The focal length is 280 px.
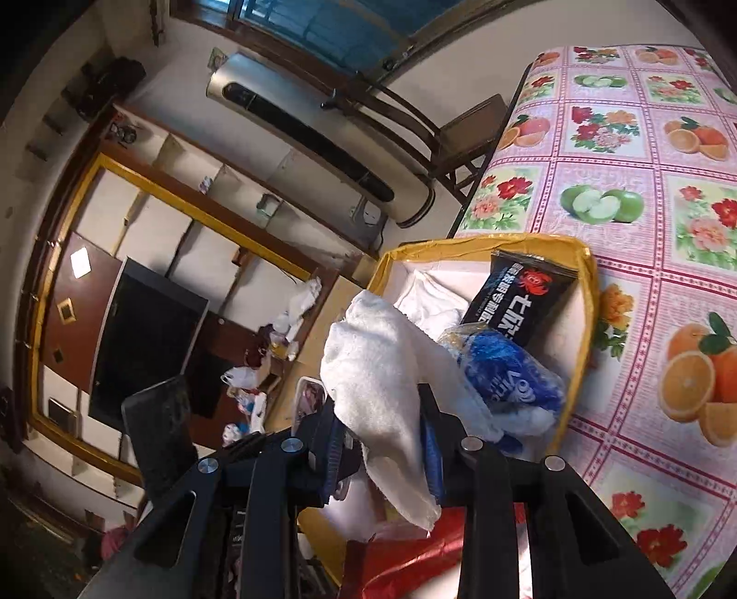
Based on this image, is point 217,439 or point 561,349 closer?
point 561,349

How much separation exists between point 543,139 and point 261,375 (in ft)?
6.187

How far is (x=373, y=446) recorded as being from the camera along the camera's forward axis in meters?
0.098

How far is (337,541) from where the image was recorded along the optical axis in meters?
0.221

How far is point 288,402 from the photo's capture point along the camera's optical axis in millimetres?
1697

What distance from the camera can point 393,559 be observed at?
5.65 inches

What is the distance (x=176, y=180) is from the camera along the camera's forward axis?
1.339m

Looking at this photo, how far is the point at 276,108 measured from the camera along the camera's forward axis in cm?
125.8

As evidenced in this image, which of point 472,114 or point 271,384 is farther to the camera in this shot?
point 271,384

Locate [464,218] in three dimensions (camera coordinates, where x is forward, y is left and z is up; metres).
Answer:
(0.321, -0.108, 0.121)

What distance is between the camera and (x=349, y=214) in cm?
207.6

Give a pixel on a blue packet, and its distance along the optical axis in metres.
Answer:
(507, 373), 0.141 metres

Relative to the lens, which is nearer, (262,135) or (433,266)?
(433,266)

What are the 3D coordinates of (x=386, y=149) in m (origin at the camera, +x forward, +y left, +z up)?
(1.737, -0.075, 1.174)

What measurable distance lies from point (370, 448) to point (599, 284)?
0.670 ft

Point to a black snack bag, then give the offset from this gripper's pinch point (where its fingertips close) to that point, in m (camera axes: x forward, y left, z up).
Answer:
[521, 295], offset (0.051, -0.101, 0.052)

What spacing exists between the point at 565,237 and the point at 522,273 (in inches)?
1.72

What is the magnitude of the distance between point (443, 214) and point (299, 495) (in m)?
1.897

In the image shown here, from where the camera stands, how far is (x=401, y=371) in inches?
4.23

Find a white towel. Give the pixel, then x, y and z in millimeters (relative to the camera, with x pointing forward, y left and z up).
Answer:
(392,369), at (106, -6, -20)
